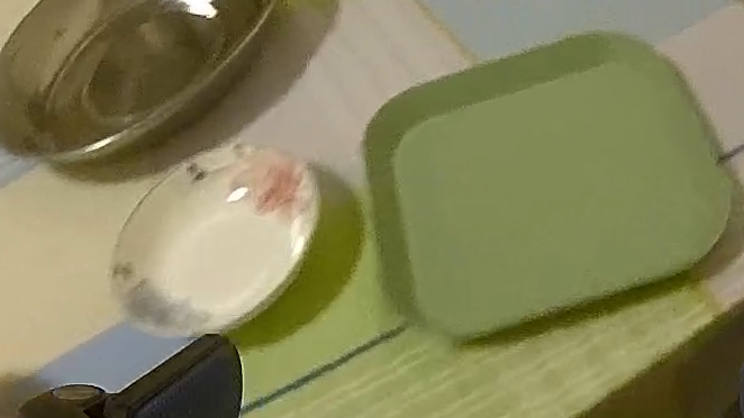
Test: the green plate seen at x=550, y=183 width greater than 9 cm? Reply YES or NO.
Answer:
YES.
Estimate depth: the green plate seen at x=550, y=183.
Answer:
Approx. 36.3 cm.
